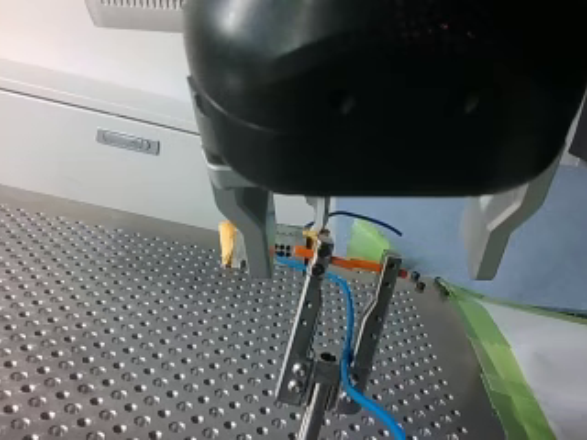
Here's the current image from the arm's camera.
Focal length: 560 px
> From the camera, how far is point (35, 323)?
I'd say 40.8cm.
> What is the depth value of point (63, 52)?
Roughly 108.9cm from the viewpoint.
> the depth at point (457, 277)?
Its depth is about 72.1cm.
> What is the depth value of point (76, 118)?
Around 109.6cm.
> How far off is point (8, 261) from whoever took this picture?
Roughly 49.0cm.
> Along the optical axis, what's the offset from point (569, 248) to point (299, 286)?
I'd say -24.1cm.
